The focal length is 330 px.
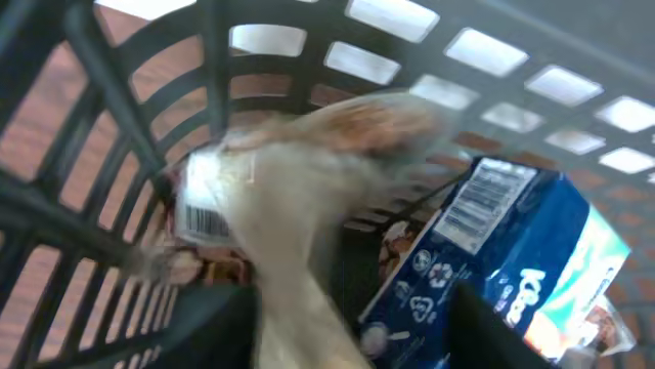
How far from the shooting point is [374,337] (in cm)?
16.3

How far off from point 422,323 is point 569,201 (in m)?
0.08

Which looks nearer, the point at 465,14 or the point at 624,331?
the point at 465,14

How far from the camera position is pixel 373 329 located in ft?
0.54

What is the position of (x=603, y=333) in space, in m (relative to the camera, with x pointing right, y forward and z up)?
(0.220, 0.265, -0.120)

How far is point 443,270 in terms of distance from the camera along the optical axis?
154 mm

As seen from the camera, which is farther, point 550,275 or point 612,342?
point 612,342

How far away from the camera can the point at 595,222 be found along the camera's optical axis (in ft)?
0.47

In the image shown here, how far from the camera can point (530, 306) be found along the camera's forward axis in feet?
0.45

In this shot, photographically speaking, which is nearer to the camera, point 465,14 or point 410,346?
point 465,14

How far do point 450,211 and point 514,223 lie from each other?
3.5 cm

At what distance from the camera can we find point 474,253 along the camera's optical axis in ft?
0.48

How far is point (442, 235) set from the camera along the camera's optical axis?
16.6 cm

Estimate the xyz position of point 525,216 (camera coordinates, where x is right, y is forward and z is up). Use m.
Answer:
(0.081, 0.137, -0.013)

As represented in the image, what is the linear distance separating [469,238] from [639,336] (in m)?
0.23

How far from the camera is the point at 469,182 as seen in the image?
17.0cm
